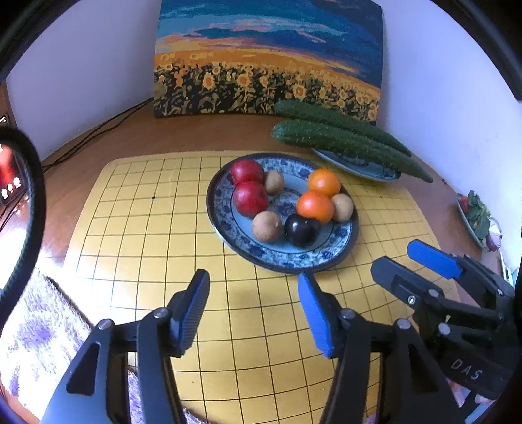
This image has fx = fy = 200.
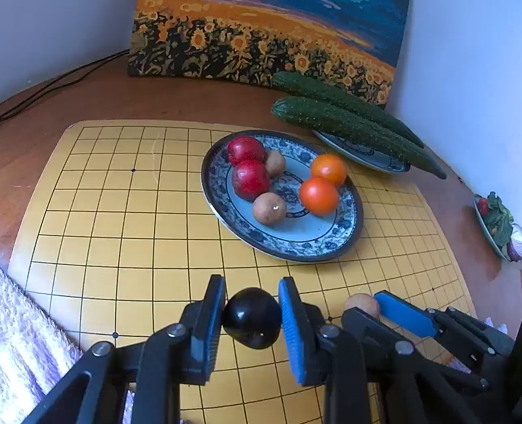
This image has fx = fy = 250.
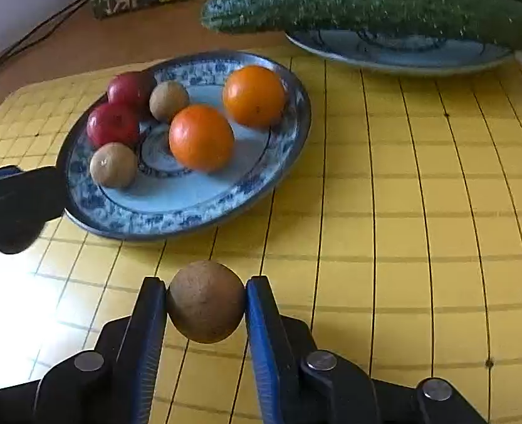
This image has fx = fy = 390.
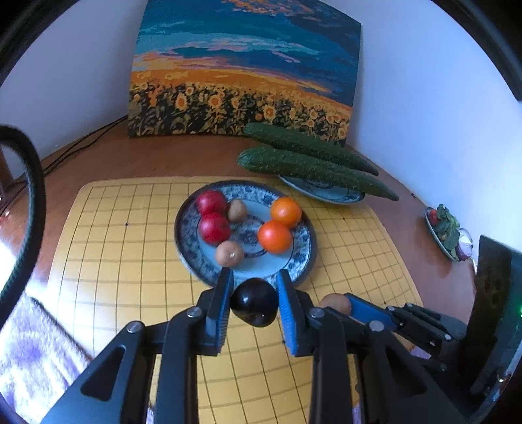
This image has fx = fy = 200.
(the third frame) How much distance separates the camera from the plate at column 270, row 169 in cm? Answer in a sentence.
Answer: The z-distance from the camera to the plate at column 270, row 169 is 18.2 cm.
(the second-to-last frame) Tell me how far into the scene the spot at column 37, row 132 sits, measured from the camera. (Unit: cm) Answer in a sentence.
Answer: Seen from the camera, the spot at column 37, row 132 lies at a depth of 25.8 cm.
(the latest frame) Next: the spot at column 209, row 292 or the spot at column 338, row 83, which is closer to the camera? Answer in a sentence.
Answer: Weighing the spot at column 209, row 292 against the spot at column 338, row 83 for camera distance, the nearer is the spot at column 209, row 292.
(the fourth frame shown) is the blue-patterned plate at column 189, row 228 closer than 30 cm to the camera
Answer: yes
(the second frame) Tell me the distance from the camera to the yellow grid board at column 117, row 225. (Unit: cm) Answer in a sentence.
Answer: From the lens, the yellow grid board at column 117, row 225 is about 15.6 cm away.
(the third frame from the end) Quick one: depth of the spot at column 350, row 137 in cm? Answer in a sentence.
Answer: The estimated depth of the spot at column 350, row 137 from the camera is 26.4 cm.
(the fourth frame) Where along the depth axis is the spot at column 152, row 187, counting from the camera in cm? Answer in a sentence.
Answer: The distance from the camera to the spot at column 152, row 187 is 22.9 cm.
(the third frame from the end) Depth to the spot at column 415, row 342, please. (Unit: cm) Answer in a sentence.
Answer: The scene depth at the spot at column 415, row 342 is 16.5 cm.
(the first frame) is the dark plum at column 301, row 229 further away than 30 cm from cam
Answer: no
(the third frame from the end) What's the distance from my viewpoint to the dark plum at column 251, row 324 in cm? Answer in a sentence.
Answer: The dark plum at column 251, row 324 is at a depth of 9.9 cm.
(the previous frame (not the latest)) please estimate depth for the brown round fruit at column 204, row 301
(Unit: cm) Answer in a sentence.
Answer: The range from the camera to the brown round fruit at column 204, row 301 is 11.0 cm.
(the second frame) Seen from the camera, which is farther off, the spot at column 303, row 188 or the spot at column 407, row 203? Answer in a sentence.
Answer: Measured from the camera, the farther of the spot at column 303, row 188 and the spot at column 407, row 203 is the spot at column 407, row 203.
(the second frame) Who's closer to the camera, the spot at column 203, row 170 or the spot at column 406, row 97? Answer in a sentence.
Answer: In the comparison between the spot at column 203, row 170 and the spot at column 406, row 97, the closer to the camera is the spot at column 203, row 170.
